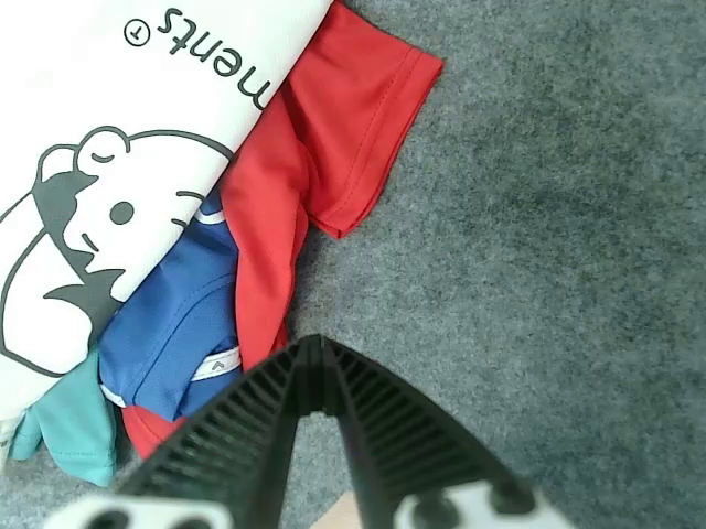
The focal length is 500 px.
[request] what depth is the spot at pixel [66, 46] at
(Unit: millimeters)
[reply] 225 mm
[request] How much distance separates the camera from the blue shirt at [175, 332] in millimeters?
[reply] 228 mm
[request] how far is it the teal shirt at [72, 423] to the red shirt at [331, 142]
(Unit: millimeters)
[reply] 196 mm
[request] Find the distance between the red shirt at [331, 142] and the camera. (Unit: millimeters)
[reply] 242 mm
